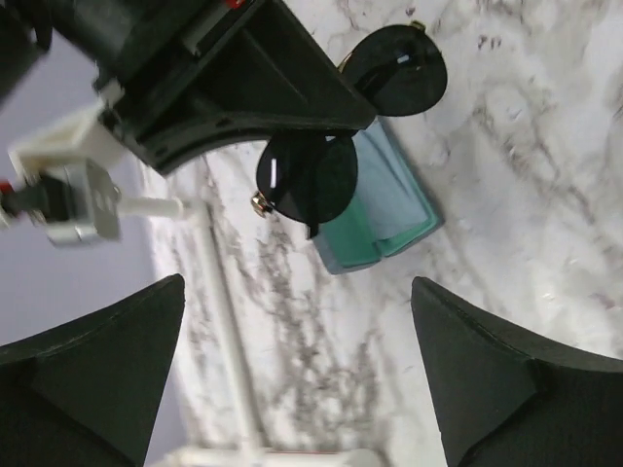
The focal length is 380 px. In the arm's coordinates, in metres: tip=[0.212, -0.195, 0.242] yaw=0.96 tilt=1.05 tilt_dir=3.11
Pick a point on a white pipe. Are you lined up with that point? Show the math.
White pipe: pixel (219, 301)
Spot straight below the gripper: (497, 249)
Offset right in the image ~ -0.360 m
Offset up in the image ~ -0.092 m
Image right, in the arm's axes = (cos(yaw), sin(yaw)) = (cos(0.96), sin(0.96)) = (0.574, 0.819)
Image up, in the arm's axes = (-sin(yaw), cos(yaw)) = (-0.819, 0.574)
Move = offset right * image right + offset up * image up = -0.360 * (0.574, 0.819) + (-0.092) * (-0.819, 0.574) = (-0.131, -0.348) m
Goal = tip + move = (0.212, -0.195) + (-0.131, -0.348) = (0.081, -0.543) m
Distance to move = sqrt((-0.131)**2 + (-0.348)**2) = 0.372 m
Lined up (within 0.02 m)? 0.372 >= 0.02, so no
